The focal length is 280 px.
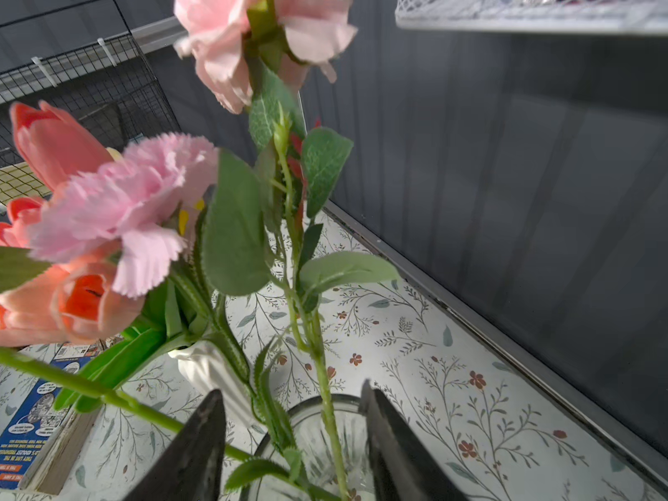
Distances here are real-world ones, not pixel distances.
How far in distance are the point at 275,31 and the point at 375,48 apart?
1.028 feet

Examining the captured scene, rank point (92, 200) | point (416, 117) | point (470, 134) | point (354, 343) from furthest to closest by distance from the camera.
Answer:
point (354, 343) → point (416, 117) → point (470, 134) → point (92, 200)

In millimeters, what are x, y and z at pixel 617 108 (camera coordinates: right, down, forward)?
(196, -92, 222)

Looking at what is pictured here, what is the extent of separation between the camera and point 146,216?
0.281 ft

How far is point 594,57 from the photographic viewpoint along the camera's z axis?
0.216m

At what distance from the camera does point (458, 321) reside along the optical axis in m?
0.422

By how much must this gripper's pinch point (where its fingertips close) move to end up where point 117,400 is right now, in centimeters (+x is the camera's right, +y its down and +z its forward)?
(-7.5, 0.7, 0.8)

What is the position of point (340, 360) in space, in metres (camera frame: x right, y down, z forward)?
(0.006, 0.144, 0.400)

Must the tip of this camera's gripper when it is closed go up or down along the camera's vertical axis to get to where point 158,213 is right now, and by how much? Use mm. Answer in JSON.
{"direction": "up", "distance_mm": 61}

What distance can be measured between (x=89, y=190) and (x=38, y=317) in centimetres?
6.6

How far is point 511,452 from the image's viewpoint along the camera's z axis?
1.040 feet

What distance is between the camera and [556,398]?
34.8 cm

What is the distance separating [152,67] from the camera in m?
0.431

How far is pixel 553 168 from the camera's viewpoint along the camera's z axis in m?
0.273

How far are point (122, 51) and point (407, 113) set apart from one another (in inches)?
17.35

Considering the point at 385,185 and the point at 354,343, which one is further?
the point at 385,185

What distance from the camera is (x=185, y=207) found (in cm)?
10.1

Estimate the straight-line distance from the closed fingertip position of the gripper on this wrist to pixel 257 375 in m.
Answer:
0.054

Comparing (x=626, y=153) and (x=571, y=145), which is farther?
(x=571, y=145)

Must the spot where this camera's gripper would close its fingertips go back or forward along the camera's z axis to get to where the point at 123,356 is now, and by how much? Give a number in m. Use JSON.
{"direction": "forward", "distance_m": 0.058}

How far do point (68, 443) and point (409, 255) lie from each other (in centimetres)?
57.2

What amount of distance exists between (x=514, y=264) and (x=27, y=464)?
65.4 cm

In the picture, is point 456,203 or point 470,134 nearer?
point 470,134

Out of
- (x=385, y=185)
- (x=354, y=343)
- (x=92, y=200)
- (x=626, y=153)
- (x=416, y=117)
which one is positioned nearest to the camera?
(x=92, y=200)

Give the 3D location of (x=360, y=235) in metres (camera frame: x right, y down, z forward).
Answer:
(0.049, -0.029, 0.565)

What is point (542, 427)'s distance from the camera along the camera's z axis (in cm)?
32.9
